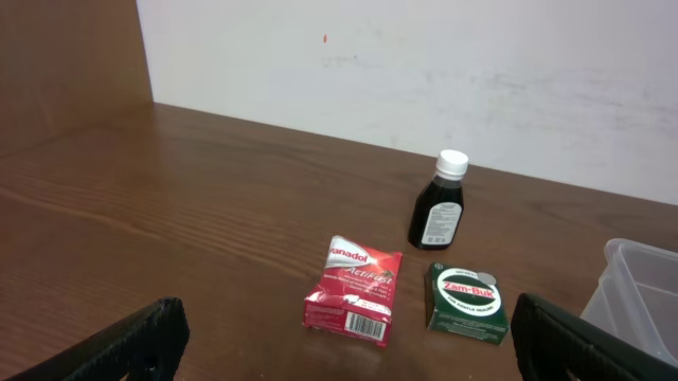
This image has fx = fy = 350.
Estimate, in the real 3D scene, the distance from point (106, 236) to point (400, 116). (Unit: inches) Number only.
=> 17.8
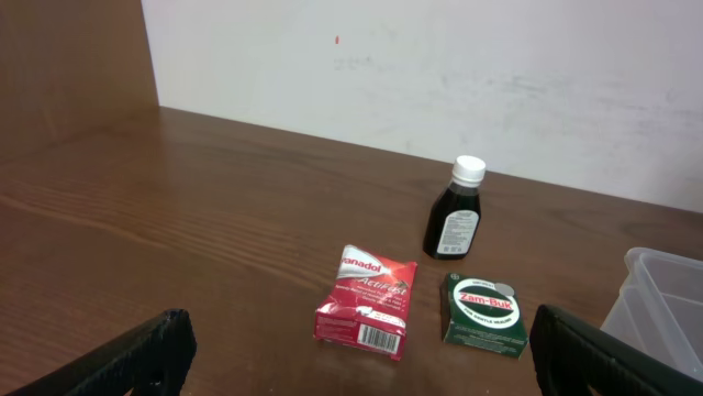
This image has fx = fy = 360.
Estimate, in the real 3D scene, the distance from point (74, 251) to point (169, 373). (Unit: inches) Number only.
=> 13.6
